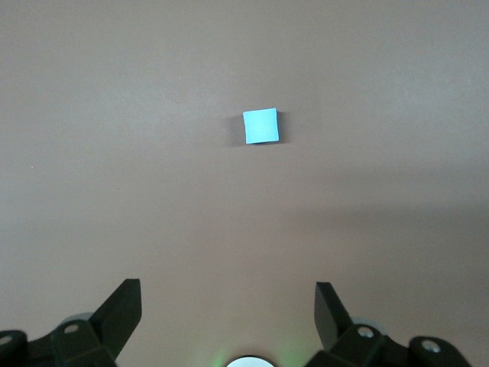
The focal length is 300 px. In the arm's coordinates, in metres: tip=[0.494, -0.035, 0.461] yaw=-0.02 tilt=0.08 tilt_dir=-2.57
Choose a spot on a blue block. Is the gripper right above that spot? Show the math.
Blue block: at (260, 126)
Where the gripper would land: (256, 187)
Offset right in the image ≈ 0.012 m
Offset up in the image ≈ 0.121 m
Image right, in the arm's axes = (cos(yaw), sin(yaw)) = (cos(-0.02), sin(-0.02)) = (1.000, -0.020)
Image up, in the arm's axes = (-sin(yaw), cos(yaw)) = (0.020, 1.000)
Move = offset right · image right + offset up · image up = 0.012 · (1.000, -0.020) + 0.121 · (0.020, 1.000) = (0.014, 0.121) m
Goal = tip + move = (0.494, -0.035) + (0.014, 0.121) = (0.508, 0.086) m
Length of the move = √(0.014² + 0.121²) = 0.122 m
Lined up (within 0.02 m)? 0.122 ≥ 0.02, so no
